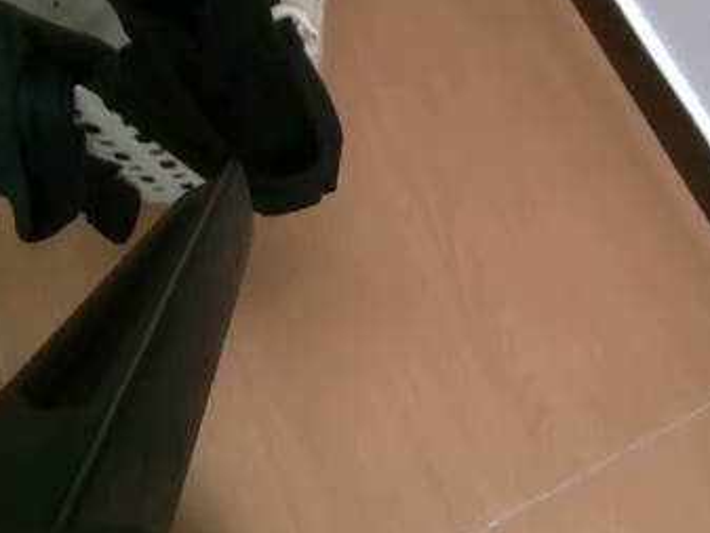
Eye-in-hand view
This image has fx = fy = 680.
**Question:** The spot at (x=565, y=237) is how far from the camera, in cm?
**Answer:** ~83.1 centimetres

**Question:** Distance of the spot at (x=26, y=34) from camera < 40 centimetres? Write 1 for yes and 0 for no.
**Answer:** 0

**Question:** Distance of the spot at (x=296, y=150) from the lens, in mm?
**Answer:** ~517 millimetres

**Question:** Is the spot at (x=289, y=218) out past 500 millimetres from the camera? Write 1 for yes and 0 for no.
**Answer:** 1

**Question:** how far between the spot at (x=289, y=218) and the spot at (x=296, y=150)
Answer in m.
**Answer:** ~0.343 metres

